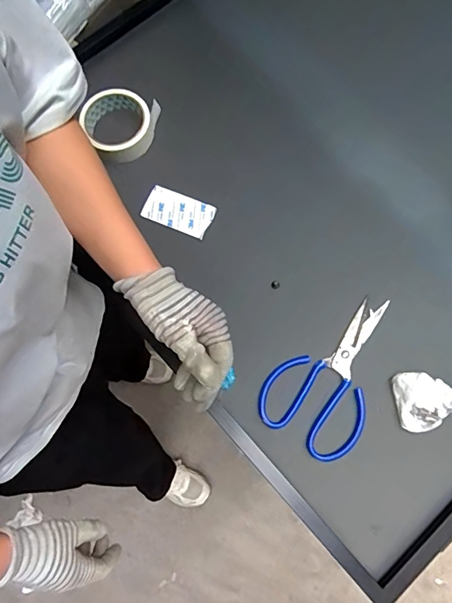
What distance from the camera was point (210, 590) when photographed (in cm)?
124.7

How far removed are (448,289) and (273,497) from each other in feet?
3.132

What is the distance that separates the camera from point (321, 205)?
67.1cm

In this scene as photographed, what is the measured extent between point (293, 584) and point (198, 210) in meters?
1.179

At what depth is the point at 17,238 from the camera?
305 millimetres

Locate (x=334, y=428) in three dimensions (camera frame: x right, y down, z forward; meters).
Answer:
(0.139, 0.161, 0.545)

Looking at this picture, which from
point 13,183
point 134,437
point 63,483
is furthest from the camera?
point 134,437

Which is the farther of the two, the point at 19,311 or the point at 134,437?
the point at 134,437

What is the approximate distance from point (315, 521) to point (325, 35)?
2.565 ft

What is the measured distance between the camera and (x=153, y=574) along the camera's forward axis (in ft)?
4.092

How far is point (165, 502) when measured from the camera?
1.300 meters

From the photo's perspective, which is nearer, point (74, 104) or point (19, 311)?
point (19, 311)

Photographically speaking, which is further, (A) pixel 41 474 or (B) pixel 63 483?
(B) pixel 63 483

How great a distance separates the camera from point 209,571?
1.261 m

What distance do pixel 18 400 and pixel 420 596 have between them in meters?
1.352

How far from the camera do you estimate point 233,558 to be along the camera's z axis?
1.272 m

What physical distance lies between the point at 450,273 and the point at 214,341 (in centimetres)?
37.9

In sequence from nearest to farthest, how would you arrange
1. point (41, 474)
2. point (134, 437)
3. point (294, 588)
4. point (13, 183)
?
point (13, 183) < point (41, 474) < point (134, 437) < point (294, 588)

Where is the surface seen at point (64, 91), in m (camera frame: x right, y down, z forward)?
(-0.140, -0.182, 0.372)

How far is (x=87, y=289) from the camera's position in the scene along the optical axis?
1.882 ft

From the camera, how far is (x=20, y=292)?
12.78 inches

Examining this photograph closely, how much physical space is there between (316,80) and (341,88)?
0.048m

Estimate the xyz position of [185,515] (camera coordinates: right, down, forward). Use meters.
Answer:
(-0.123, 0.650, 1.305)
